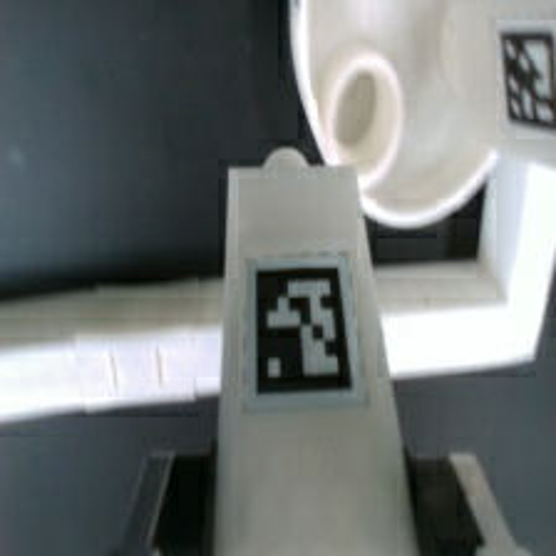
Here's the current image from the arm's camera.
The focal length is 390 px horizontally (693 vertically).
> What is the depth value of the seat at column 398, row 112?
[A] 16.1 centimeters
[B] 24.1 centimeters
A
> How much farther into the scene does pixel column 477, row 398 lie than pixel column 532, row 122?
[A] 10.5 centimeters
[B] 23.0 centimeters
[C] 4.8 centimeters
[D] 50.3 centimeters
A
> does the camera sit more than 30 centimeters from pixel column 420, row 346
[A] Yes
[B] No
B
